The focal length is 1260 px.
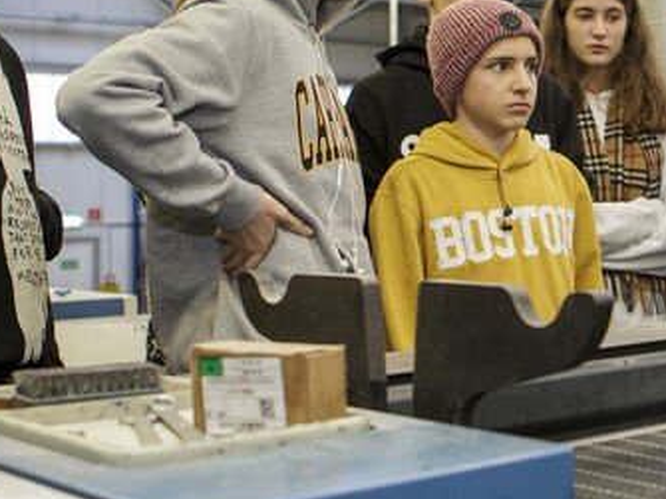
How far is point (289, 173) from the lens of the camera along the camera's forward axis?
5.10ft

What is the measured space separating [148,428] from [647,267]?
4.59ft

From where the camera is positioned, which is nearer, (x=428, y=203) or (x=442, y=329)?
(x=442, y=329)

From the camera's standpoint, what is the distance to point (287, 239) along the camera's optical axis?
1.52 m

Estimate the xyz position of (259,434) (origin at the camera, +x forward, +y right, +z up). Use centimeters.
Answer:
(77, -4, -11)

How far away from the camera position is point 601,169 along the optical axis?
7.19 ft

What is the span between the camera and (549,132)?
81.3 inches

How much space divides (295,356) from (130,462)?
0.42 feet

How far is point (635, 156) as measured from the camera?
86.0 inches

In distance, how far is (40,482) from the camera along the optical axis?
2.39 ft

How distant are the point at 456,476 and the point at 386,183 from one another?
1.06 m

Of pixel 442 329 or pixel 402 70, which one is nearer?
pixel 442 329

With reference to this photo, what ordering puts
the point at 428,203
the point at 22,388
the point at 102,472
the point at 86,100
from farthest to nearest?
the point at 428,203
the point at 86,100
the point at 22,388
the point at 102,472

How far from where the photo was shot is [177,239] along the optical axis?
1.58 metres

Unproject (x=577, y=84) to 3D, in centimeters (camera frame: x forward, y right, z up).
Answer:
(229, 45, 30)

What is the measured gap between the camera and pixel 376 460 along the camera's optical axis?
73cm

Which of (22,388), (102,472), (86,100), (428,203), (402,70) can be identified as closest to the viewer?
(102,472)

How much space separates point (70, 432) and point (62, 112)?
0.71m

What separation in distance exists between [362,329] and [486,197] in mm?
760

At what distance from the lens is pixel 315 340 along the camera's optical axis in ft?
3.45

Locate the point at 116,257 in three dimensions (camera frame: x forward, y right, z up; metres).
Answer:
(12.03, -2.02, -0.08)

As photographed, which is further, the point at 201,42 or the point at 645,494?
the point at 201,42

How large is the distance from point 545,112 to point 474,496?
56.8 inches
